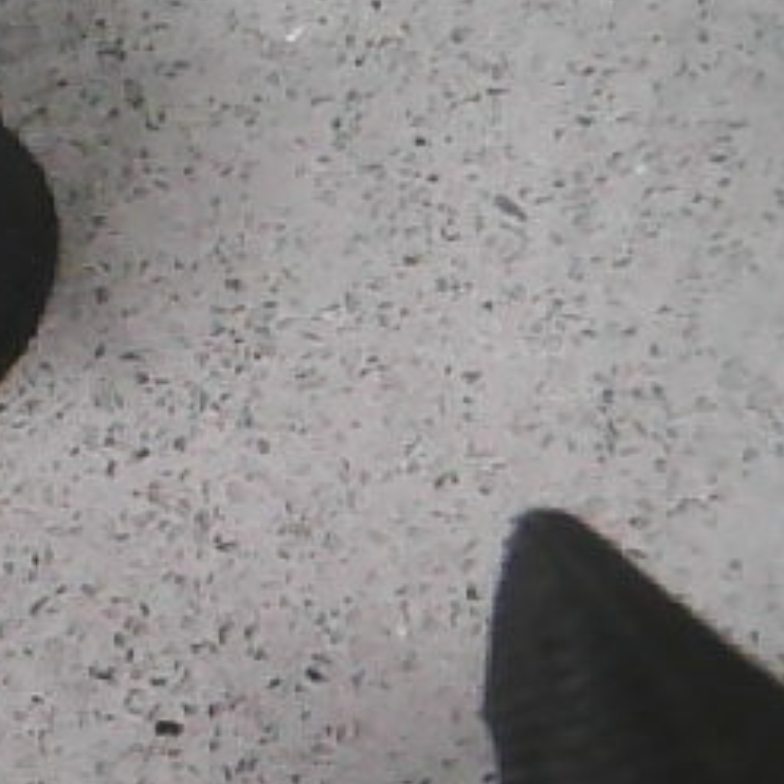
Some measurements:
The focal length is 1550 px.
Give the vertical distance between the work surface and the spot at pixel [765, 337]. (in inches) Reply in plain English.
Relative to the work surface, the height of the spot at pixel [765, 337] is 0.0 inches.

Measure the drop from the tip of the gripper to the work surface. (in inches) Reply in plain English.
The tool tip's height over the work surface is 5.0 inches.

